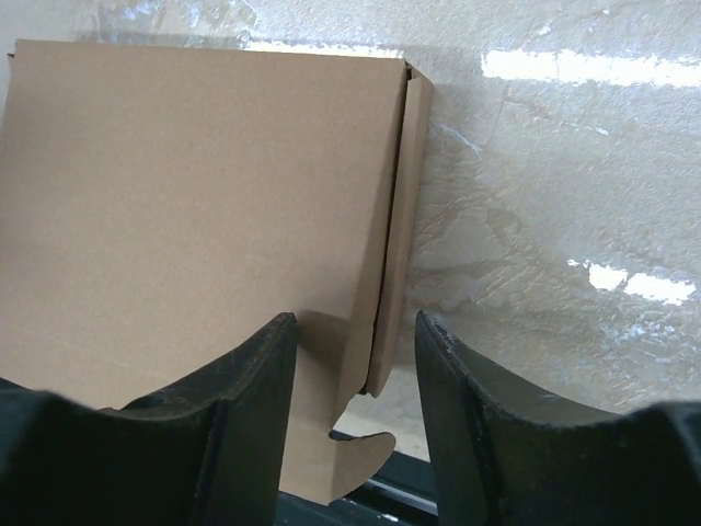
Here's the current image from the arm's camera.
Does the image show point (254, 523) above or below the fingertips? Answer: In the image, point (254, 523) is below the fingertips.
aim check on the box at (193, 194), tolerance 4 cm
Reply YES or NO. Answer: NO
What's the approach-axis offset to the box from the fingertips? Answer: 4.8 cm from the fingertips.
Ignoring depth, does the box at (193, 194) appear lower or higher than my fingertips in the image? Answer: The box at (193, 194) is higher in the image.
